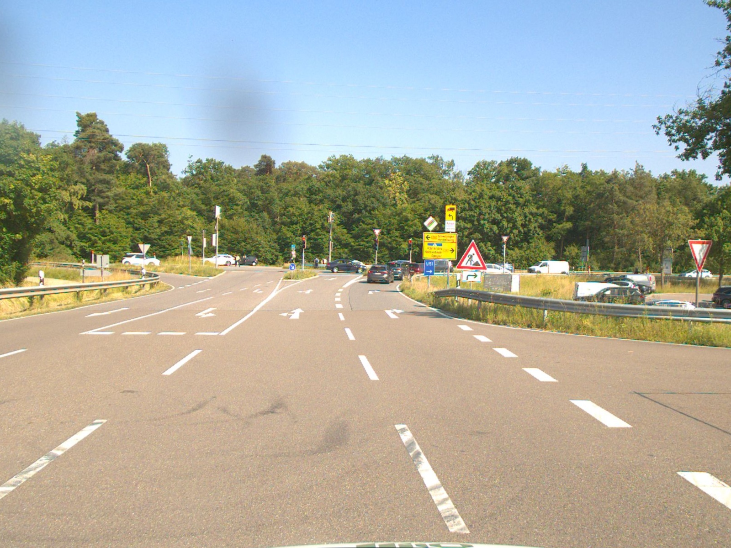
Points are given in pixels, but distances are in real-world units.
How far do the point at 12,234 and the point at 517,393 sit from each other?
4185 centimetres

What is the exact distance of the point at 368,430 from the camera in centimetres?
698

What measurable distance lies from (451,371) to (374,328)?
7691 mm

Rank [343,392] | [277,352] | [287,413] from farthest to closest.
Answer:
[277,352]
[343,392]
[287,413]

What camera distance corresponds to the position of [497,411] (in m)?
7.98

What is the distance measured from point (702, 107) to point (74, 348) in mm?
15520

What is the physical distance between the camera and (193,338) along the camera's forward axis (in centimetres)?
1586

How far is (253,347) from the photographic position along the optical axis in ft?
46.3

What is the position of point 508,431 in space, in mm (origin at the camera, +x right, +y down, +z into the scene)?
(1363, 1432, 7029)

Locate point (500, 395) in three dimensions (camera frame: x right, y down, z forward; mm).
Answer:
(1657, 1421, 9038)

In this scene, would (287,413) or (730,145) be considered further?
(730,145)

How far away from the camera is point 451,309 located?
25932 millimetres

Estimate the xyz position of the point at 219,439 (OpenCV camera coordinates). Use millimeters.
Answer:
(-1304, 1407, 6615)

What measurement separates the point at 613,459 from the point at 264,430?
312 centimetres

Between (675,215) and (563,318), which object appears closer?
(563,318)

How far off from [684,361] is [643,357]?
722 mm

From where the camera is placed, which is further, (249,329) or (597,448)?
(249,329)

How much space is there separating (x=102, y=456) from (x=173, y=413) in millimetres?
1777

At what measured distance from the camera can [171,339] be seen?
15.6 m

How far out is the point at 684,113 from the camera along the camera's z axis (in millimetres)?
18670

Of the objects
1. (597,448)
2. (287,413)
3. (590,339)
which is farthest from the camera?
(590,339)

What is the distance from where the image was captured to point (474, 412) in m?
8.06

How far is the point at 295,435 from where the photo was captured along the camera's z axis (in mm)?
6796
